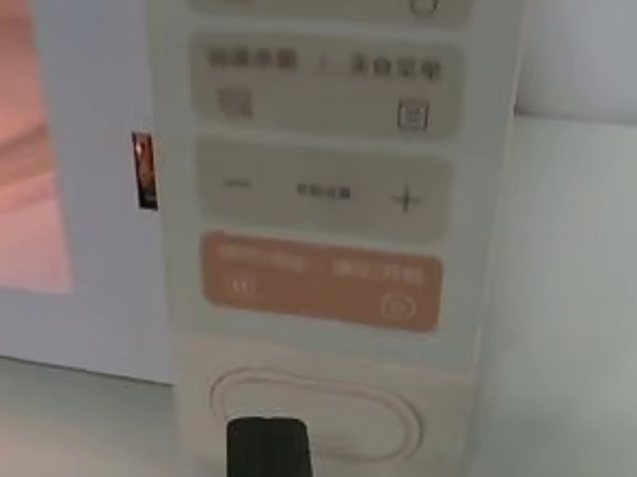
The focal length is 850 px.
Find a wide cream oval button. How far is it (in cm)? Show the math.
Location: (361, 424)
Edge pixels: (213, 399), (419, 434)
Apparent size = √((419 - 213)² + (434 - 399)²) = 209 px
Physical size ≈ 5.7 cm
Distance = focal length × physical size / apparent size = 850 × 5.7 / 209 = 23.2 cm
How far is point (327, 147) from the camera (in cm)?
18.9
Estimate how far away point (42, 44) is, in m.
0.198
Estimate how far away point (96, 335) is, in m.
0.267
